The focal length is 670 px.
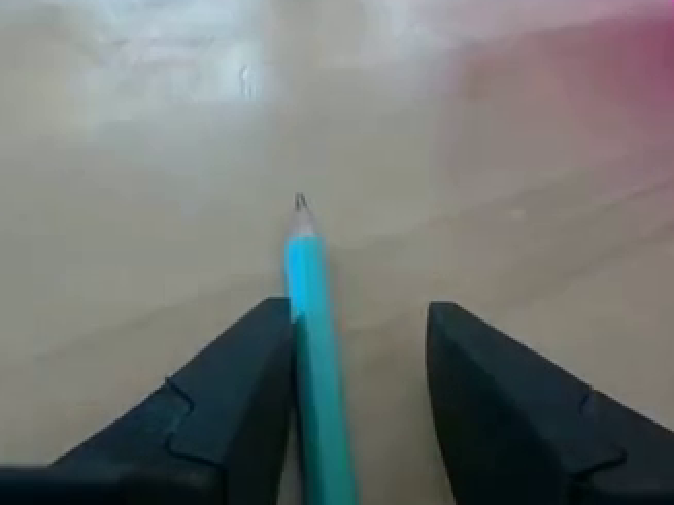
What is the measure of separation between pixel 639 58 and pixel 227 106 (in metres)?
0.092

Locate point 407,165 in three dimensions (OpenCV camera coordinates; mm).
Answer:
(12, -15, 117)

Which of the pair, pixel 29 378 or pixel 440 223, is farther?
pixel 440 223

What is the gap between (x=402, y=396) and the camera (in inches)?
3.61

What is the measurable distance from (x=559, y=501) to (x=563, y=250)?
57 mm

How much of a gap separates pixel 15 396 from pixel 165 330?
21mm

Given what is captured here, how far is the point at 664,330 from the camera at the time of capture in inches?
4.27

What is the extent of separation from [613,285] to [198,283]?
67mm

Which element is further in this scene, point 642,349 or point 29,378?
point 642,349

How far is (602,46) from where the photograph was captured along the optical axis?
14.8 centimetres

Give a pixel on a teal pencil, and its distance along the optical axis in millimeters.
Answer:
(318, 363), 89 millimeters

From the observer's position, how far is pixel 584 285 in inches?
4.36

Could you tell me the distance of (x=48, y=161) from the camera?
0.107 meters

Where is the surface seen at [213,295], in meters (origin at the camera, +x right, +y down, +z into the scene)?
(-0.018, 0.006, 0.096)

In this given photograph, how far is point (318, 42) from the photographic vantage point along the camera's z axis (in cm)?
13.0

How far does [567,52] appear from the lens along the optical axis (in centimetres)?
14.4

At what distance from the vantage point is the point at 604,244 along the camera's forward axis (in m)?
0.116

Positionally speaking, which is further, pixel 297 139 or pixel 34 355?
pixel 297 139
